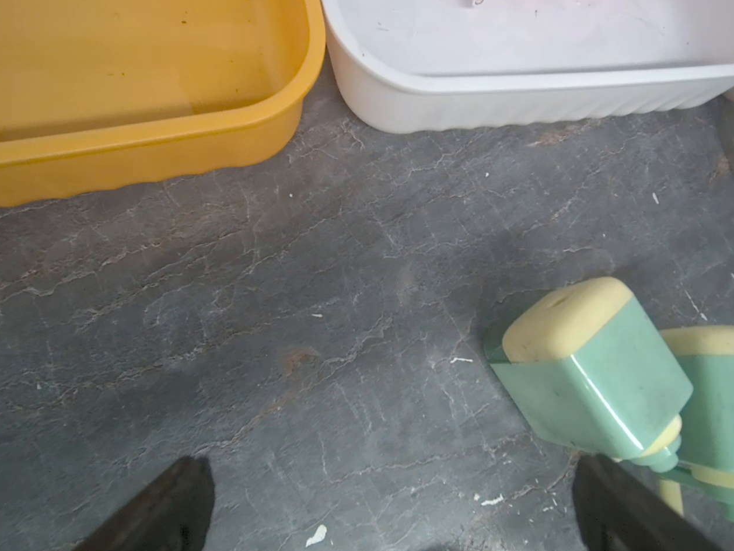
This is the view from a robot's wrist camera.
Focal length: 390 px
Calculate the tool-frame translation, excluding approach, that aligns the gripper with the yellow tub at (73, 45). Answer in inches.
left: 7.4 / up: 3.3
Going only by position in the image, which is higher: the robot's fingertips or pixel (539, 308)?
pixel (539, 308)
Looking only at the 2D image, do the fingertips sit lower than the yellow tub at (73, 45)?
yes
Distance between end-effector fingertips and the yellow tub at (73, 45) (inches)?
11.3
